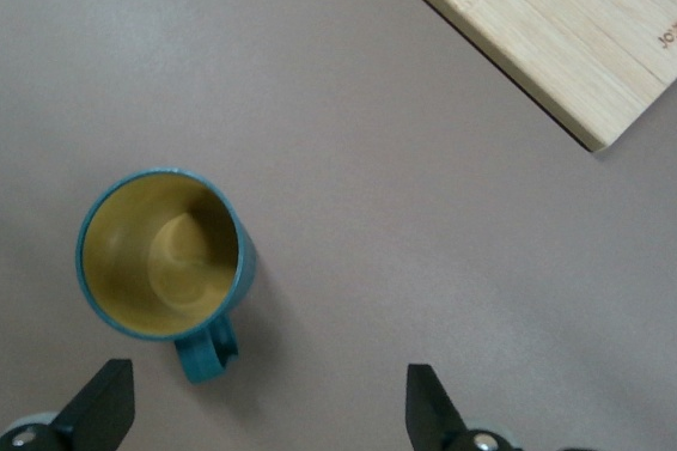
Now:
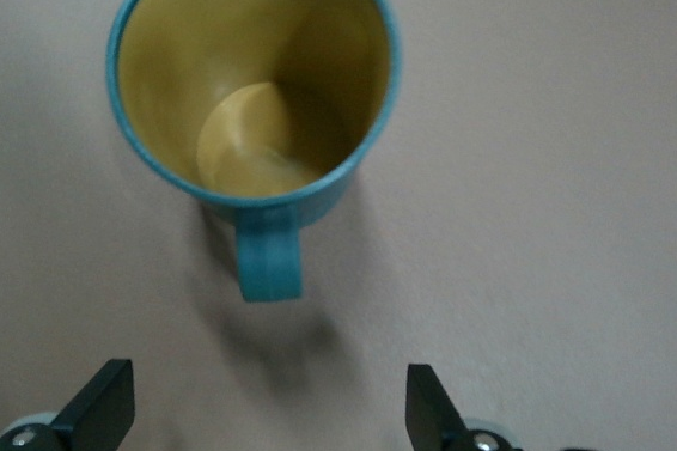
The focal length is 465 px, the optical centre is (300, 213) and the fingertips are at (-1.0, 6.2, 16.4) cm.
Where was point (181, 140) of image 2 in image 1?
[135, 286]
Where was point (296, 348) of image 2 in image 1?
[249, 393]
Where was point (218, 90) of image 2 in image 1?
[153, 227]
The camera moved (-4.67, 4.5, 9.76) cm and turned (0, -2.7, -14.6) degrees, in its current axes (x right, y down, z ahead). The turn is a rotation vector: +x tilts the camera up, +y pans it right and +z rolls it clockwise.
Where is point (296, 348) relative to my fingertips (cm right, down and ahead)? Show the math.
In image 1: (249, 393)
Lens distortion: small
Corrected for the turn = (249, 393) rotated by (0, 2.7, 14.6) degrees = (227, 376)
Disparity in x = 227 - 296 = -69 px
Pixels from centre = 227 - 300 = -73 px
Depth = (focal length × move right - pixels from centre × move ahead) / disparity = (465 × (-4.67) - (-73) × 9.76) / (-69) = (-2171.55 - (-712.48)) / (-69) = -1459.07 / (-69) = 21.1 cm
Right of the camera = (x - centre x) × depth / focal length = (296 - 300) × 21.1 / 465 = -0.2 cm
Down from the camera = (y - centre y) × depth / focal length = (348 - 213) × 21.1 / 465 = 6.1 cm
From the fingertips = (right, down, depth) - fingertips = (-0.2, 6.1, 21.1) - (-1.0, 6.2, 16.4) = (0.8, -0.1, 4.7) cm
Between the fingers? no
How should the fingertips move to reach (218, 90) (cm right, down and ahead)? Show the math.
In image 1: (153, 227)
Lens distortion: small
Corrected for the turn = (153, 227) rotated by (0, 2.7, 14.6) degrees = (178, 193)
Disparity in y = 193 - 90 = 103 px
Pixels from centre = 193 - 213 = -20 px
Depth = (focal length × move down - pixels from centre × move ahead) / disparity = (465 × 4.5 - (-20) × 9.76) / 103 = (2092.5 - (-195.2)) / 103 = 2287.7 / 103 = 22.2 cm
Right of the camera = (x - centre x) × depth / focal length = (218 - 300) × 22.2 / 465 = -3.9 cm
Down from the camera = (y - centre y) × depth / focal length = (90 - 213) × 22.2 / 465 = -5.9 cm
From the fingertips = (right, down, depth) - fingertips = (-3.9, -5.9, 22.2) - (-1.0, 6.2, 16.4) = (-2.9, -12.1, 5.8) cm
Between the fingers? no
